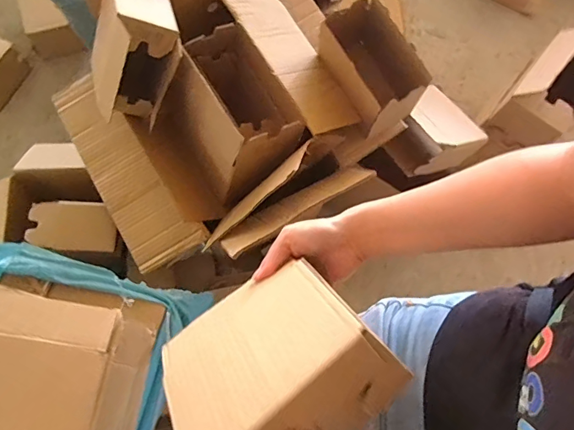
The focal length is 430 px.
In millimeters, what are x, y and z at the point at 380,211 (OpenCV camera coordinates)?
(88, -3, 411)

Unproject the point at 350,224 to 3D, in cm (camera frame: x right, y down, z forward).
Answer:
(6.1, 0.9, 41.9)

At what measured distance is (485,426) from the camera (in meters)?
0.39

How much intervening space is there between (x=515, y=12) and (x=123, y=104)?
4.083ft

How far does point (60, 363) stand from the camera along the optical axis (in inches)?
18.43

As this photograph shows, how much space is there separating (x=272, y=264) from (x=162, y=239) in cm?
34.9

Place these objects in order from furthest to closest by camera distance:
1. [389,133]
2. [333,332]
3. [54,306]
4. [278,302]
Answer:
[389,133] → [54,306] → [278,302] → [333,332]

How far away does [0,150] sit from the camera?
1.12 m

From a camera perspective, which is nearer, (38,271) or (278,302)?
(278,302)

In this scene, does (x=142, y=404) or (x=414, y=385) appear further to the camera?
(x=142, y=404)

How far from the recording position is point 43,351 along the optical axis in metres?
0.47

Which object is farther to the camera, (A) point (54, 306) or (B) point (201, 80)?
(B) point (201, 80)

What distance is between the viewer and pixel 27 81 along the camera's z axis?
3.756ft

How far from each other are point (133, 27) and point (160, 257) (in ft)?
1.19

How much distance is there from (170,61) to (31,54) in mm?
741

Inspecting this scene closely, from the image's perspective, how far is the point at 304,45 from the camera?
0.78 meters

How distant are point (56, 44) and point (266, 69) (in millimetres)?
763

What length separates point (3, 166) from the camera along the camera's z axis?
1.10 metres

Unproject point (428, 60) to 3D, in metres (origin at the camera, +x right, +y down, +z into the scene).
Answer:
(0.417, -0.456, 1.280)

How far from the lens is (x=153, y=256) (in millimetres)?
719

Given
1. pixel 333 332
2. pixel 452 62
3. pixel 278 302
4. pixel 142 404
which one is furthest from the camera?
pixel 452 62

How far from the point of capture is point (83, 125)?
2.631 feet

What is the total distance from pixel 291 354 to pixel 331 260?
0.12m
